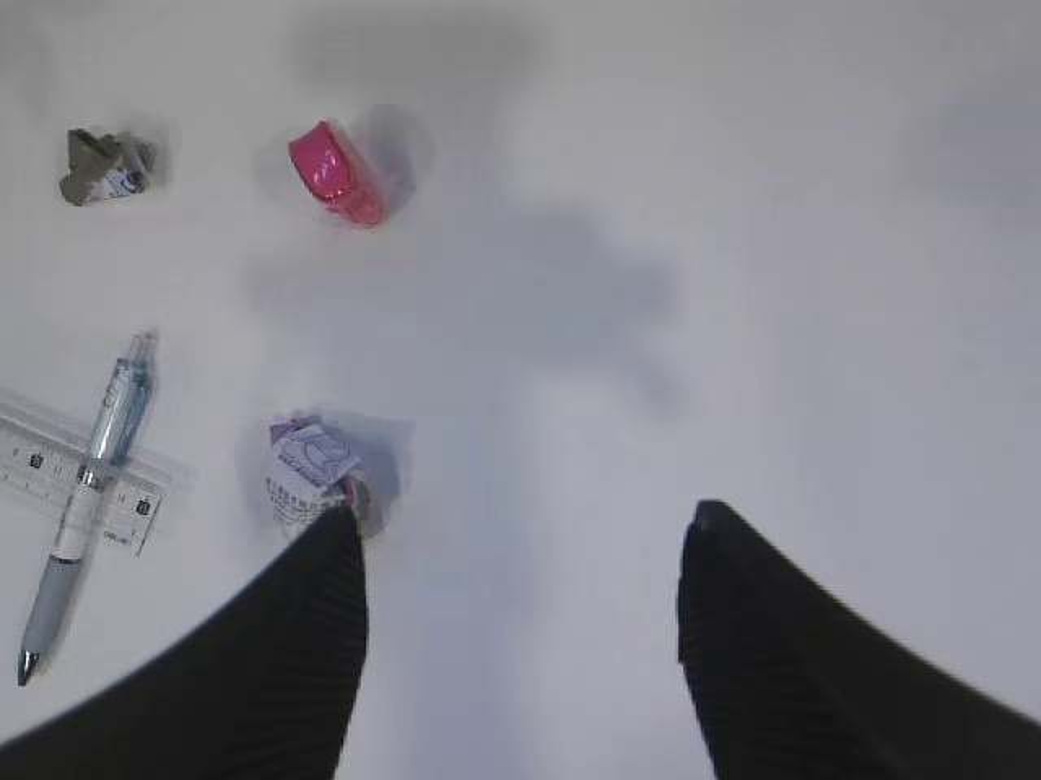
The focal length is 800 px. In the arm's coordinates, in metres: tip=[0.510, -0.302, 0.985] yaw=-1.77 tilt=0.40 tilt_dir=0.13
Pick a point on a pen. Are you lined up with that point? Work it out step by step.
Pen: at (127, 390)
Where the gripper would land: (574, 400)
Offset right in the image ≈ -0.181 m
Offset up in the image ≈ 0.003 m
Image right, in the arm's axes = (cos(yaw), sin(yaw)) = (cos(-1.77), sin(-1.77)) = (-0.198, -0.980)
Image up, in the arm's axes = (-sin(yaw), cos(yaw)) = (0.980, -0.198)
Move = offset right · image right + offset up · image up = -0.181 · (-0.198, -0.980) + 0.003 · (0.980, -0.198) = (0.039, 0.177) m
Target = tip + move = (0.510, -0.302) + (0.039, 0.177) = (0.549, -0.125) m
Distance to move = √(0.039² + 0.177²) = 0.181 m
Lined up (within 0.02 m)? 0.181 ≥ 0.02, so no
